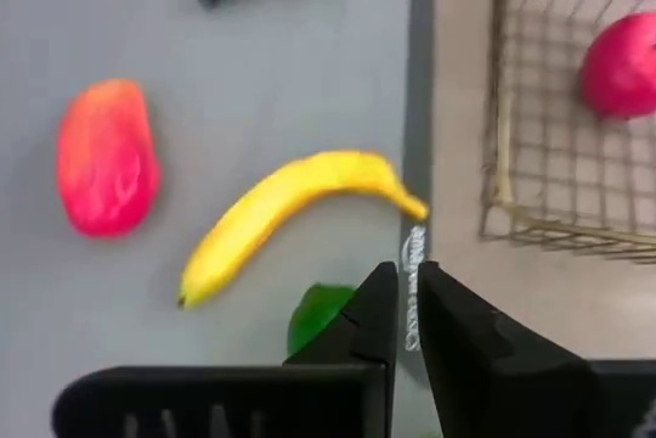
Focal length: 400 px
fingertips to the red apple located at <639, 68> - Right by 187 mm, up by 55 mm, forward by 220 mm
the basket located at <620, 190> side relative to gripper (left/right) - Right
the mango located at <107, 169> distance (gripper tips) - 247 mm
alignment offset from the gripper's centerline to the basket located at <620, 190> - Right by 197 mm, down by 43 mm
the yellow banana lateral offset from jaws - Left by 40 mm
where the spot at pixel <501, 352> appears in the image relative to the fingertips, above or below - Below
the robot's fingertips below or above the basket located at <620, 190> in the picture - Below
